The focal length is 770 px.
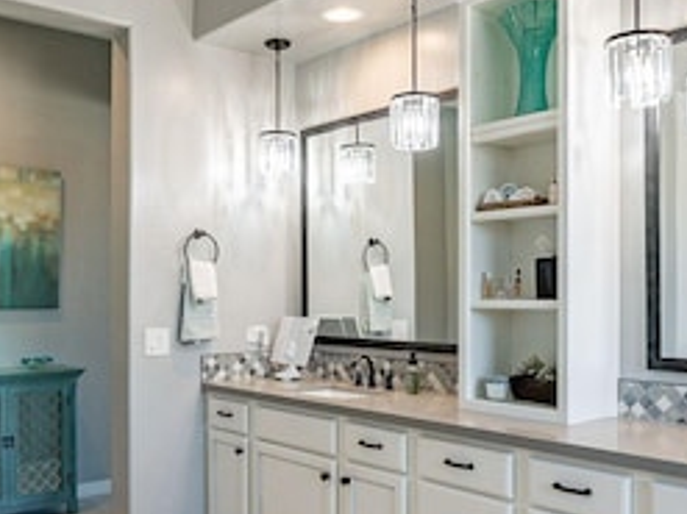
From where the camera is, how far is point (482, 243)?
3050mm

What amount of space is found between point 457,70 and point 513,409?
143 centimetres

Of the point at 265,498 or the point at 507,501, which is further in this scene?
the point at 265,498

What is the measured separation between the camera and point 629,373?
2735 mm

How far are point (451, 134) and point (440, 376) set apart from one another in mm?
1072

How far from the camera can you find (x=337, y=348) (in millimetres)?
3907

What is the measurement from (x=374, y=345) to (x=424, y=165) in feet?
2.94

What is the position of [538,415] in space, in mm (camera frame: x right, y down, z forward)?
(650, 542, 2626)

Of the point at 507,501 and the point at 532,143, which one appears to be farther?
the point at 532,143

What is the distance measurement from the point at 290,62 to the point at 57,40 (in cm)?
186

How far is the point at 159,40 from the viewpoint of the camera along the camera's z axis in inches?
146

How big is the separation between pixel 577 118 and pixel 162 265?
6.58 feet

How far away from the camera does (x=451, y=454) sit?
8.51 ft

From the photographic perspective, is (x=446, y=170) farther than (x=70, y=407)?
No

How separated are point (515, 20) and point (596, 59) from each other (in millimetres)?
385

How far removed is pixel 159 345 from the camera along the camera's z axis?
11.9 ft

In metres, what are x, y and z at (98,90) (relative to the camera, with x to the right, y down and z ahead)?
(-1.69, -1.13, 5.27)

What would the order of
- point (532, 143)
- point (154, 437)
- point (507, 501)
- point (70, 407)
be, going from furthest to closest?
point (70, 407) → point (154, 437) → point (532, 143) → point (507, 501)

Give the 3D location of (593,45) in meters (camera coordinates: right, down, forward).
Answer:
(0.84, -0.71, 2.70)

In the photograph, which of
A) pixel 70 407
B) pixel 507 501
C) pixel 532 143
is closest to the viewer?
pixel 507 501

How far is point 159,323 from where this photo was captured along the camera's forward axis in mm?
3635

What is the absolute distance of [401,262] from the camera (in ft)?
12.0

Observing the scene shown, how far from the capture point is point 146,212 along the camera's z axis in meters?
3.62
